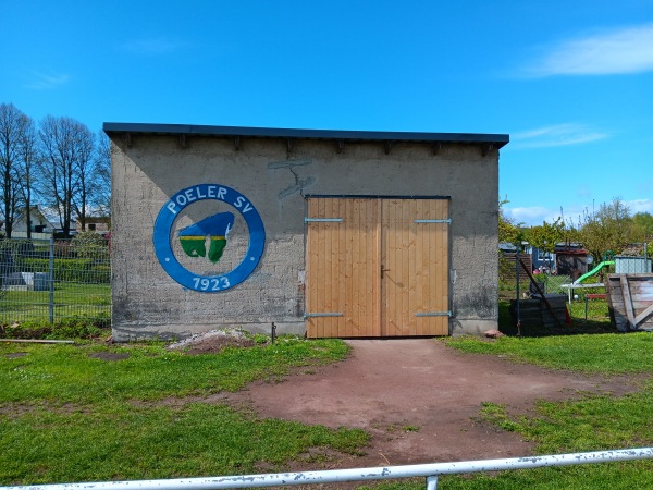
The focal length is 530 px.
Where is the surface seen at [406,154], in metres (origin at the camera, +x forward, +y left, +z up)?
(10.22, -1.54, 1.75)

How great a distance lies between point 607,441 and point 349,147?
6.72 m

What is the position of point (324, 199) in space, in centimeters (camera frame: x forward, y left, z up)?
(995, 3, 85)

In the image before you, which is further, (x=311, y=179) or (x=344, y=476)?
(x=311, y=179)

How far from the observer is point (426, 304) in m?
10.1

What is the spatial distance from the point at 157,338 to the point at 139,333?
0.33m

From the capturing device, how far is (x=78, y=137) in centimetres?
4125

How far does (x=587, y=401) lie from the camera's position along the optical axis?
20.1 ft

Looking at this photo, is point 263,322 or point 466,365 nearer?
point 466,365

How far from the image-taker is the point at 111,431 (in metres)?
5.03

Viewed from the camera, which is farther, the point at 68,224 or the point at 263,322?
the point at 68,224

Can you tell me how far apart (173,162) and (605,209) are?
34446 mm

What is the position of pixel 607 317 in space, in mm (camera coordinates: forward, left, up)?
(13844, -7350, -1891)

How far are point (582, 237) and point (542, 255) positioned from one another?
633 cm

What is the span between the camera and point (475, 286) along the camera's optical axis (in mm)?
10336

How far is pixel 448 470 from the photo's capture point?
245 centimetres

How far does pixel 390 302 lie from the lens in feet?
32.8

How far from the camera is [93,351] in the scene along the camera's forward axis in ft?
29.3

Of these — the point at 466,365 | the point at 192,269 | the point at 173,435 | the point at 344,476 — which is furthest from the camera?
the point at 192,269

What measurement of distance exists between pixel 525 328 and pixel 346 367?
587 cm

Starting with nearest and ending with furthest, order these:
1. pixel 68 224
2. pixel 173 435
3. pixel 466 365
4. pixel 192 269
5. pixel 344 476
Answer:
pixel 344 476
pixel 173 435
pixel 466 365
pixel 192 269
pixel 68 224

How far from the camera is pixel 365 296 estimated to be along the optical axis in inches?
392

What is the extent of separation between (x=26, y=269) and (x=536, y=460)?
39.3ft
